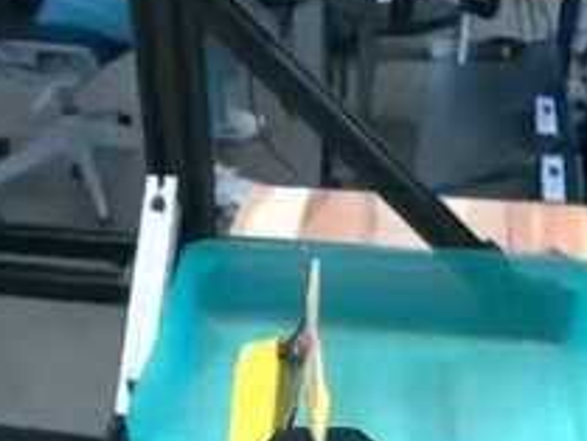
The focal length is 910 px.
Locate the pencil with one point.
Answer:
[313,431]

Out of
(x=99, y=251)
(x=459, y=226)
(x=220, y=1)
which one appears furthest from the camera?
(x=99, y=251)

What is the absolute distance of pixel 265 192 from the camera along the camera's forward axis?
0.80 metres

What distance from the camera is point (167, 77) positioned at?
0.56 metres

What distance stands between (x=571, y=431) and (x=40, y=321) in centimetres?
169.8

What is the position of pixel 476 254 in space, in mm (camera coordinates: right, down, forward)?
(114, 22, 581)

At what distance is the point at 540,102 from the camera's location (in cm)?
242.7

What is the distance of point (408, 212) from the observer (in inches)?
22.91

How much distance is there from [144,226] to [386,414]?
0.19m

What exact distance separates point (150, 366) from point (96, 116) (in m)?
2.15

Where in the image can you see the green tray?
[380, 386]

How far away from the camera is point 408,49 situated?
10.000 ft

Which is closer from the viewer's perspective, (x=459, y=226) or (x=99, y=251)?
(x=459, y=226)

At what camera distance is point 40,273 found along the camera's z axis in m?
0.67

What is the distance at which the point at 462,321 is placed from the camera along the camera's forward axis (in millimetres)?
603

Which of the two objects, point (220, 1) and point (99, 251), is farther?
point (99, 251)

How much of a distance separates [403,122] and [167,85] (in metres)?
2.14

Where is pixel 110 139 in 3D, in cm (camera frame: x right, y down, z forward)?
(-50.8, -22.3, 255.2)

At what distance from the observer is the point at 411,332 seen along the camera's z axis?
61.1 centimetres
